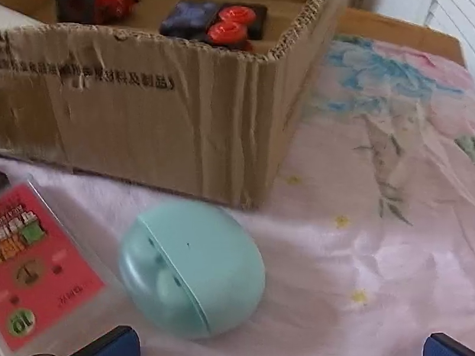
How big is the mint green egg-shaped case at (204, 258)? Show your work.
Real span ≈ 5.0 cm
Opposite edges: (136, 305), (246, 231)
Apparent span = sqrt((246 - 136)^2 + (305 - 231)^2) = 133 px
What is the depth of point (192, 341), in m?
0.15
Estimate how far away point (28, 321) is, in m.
0.14
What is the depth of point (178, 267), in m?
0.15
